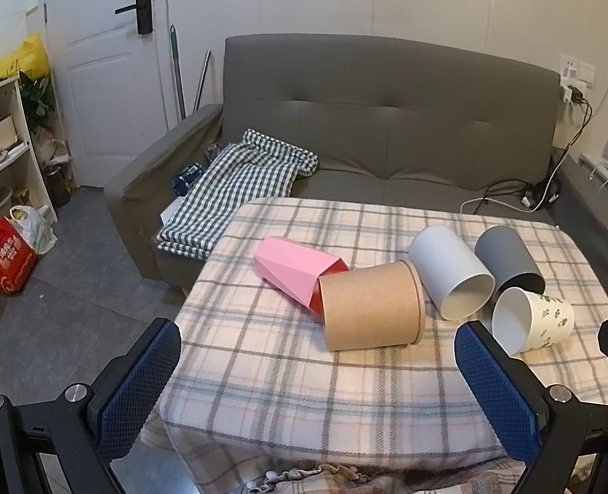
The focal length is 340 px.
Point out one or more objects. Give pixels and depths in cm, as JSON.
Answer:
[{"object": "brown paper cup", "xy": [371, 306], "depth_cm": 28.6}]

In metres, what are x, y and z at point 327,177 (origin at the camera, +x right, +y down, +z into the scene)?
(0.075, -0.218, 1.045)

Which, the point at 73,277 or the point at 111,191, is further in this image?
the point at 73,277

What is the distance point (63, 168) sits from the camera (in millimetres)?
1593

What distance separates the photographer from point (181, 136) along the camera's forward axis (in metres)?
0.980

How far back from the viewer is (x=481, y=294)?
0.345 m

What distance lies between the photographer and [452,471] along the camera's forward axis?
0.768ft

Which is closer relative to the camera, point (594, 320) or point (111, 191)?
point (594, 320)

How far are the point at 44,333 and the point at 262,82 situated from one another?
1.181m

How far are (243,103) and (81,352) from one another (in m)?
1.003

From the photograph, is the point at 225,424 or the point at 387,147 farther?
the point at 387,147

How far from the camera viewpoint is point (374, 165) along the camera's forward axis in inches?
41.87

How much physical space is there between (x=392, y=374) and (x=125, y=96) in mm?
1601

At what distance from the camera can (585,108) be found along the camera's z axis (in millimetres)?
812

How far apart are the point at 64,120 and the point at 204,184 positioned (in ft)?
4.474

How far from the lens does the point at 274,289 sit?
39.7cm

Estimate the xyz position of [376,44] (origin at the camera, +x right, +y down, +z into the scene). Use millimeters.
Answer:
(222, -630, 888)

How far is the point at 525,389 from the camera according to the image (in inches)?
2.61
